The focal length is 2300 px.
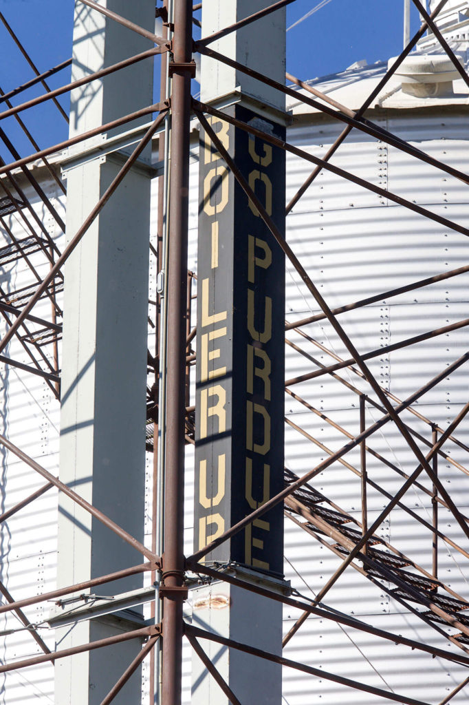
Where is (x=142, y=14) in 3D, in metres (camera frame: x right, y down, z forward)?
(-0.77, -2.84, 19.39)

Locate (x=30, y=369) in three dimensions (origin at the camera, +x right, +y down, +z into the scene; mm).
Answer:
(-2236, 185, 25266)

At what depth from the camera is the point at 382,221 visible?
3022 centimetres

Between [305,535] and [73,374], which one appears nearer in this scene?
[73,374]

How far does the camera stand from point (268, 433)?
17.1 meters

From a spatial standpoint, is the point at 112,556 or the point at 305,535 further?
the point at 305,535

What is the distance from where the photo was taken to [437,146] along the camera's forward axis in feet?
101

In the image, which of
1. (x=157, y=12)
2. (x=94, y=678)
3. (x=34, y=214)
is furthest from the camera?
(x=34, y=214)

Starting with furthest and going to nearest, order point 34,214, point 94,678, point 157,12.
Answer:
1. point 34,214
2. point 157,12
3. point 94,678

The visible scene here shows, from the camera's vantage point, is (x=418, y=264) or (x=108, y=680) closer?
(x=108, y=680)

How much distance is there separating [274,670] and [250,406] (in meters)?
1.97

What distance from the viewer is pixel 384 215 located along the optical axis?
30.2 m

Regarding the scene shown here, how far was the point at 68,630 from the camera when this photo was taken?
16.7 metres

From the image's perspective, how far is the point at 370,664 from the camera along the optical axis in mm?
26969

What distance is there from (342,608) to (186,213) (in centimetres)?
1219

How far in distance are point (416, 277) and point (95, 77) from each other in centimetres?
1236

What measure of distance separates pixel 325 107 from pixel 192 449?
499 inches

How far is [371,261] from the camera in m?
29.9

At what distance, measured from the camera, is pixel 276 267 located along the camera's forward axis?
17.8 m

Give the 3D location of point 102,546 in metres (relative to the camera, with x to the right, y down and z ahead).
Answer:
(-0.97, 1.43, 16.94)

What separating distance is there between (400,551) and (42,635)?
6.08 meters

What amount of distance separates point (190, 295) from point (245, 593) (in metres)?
13.3

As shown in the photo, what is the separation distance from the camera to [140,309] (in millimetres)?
18500
